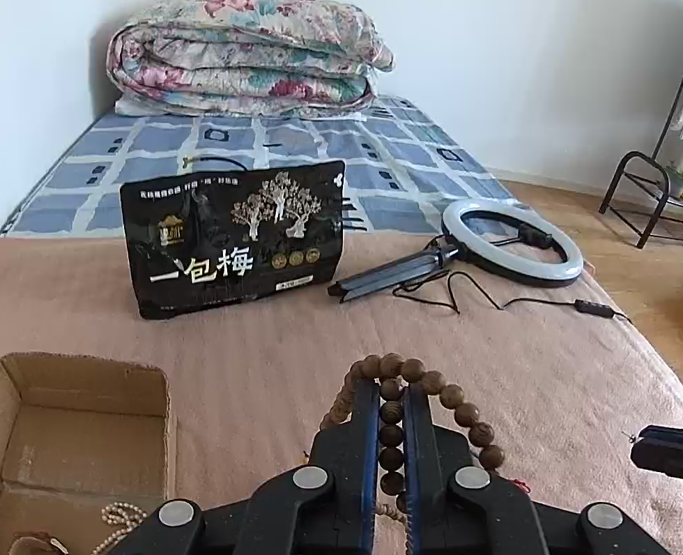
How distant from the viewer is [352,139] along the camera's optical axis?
1.02 metres

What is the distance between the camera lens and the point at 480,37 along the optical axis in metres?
1.46

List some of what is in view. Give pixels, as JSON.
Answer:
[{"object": "small pale bead strand", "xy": [122, 518]}]

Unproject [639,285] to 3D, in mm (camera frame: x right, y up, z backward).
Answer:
(1100, -26, -1323)

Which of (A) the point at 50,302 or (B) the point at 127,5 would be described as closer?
(A) the point at 50,302

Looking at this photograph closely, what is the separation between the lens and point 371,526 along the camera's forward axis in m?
0.07

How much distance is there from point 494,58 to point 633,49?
829 mm

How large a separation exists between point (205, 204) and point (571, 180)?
82.20 inches

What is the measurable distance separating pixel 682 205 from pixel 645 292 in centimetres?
73.5

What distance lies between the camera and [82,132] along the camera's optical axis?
0.87m

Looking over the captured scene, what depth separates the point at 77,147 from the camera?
31.22 inches

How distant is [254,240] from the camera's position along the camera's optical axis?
445mm

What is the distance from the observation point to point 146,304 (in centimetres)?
41.7

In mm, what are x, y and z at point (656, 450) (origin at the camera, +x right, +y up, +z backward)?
(166, -93, -171)

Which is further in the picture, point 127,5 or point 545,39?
point 545,39

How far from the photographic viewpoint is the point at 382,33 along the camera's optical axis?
1.40m

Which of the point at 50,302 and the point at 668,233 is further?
the point at 668,233

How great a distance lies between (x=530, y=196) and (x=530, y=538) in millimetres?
1963
